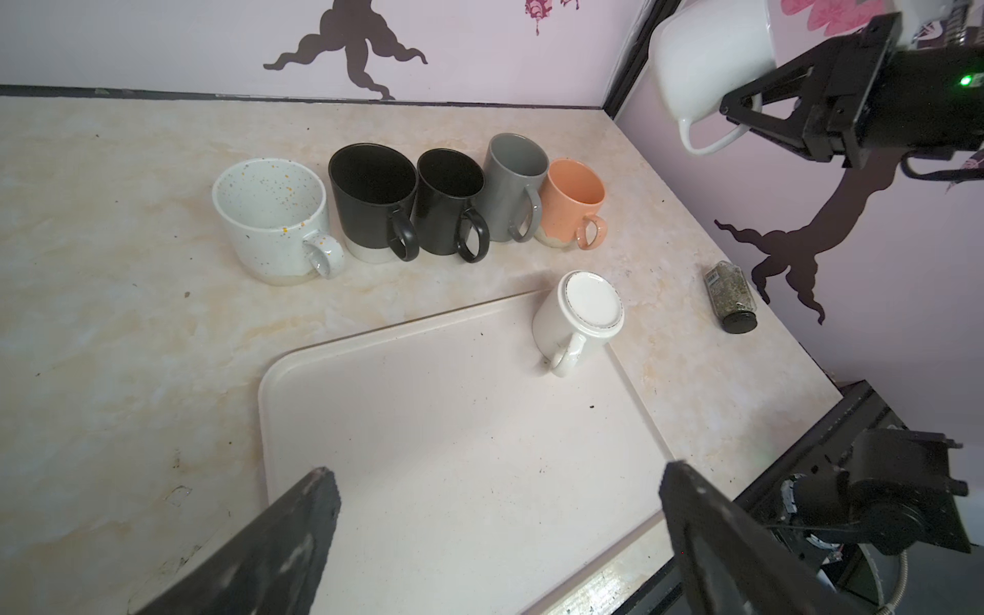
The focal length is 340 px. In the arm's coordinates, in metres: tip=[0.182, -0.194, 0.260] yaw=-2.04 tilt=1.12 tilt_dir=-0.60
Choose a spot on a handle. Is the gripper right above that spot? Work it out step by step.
Handle: pixel (565, 360)
Going straight down, the gripper lands at: (414, 540)
Offset right in the picture ~ 0.131 m
Offset up in the picture ~ 0.146 m
Picture right, in the arm's axes = (cos(yaw), sin(yaw)) = (cos(-2.04), sin(-2.04)) = (-0.452, -0.892)
Picture up, in the arm's axes = (-sin(yaw), cos(yaw)) = (0.892, -0.452)
Move = offset right * picture right + offset up * picture up = 0.131 * (-0.452, -0.892) + 0.146 * (0.892, -0.452) = (0.071, -0.183) m
Target = tip + move = (0.182, -0.194) + (0.071, -0.183) = (0.253, -0.377) m
Length of the move = sqrt(0.071**2 + (-0.183)**2) = 0.196 m
Lined up (within 0.02 m)? 0.196 >= 0.02, so no
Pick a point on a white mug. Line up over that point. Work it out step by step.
White mug: pixel (268, 193)
Going straight down, the gripper lands at: (414, 540)
Offset right in the picture ~ -0.194 m
Offset up in the picture ~ 0.278 m
Picture right, in the arm's axes = (cos(yaw), sin(yaw)) = (cos(-2.04), sin(-2.04)) = (-0.452, -0.892)
Picture up, in the arm's axes = (-sin(yaw), cos(yaw)) = (0.892, -0.452)
Move = offset right * picture right + offset up * picture up = -0.194 * (-0.452, -0.892) + 0.278 * (0.892, -0.452) = (0.336, 0.047) m
Target = tip + move = (0.182, -0.194) + (0.336, 0.047) = (0.518, -0.147) m
Length of the move = sqrt(0.336**2 + 0.047**2) = 0.339 m
Lined up to begin with (within 0.02 m)? 0.339 >= 0.02, so no
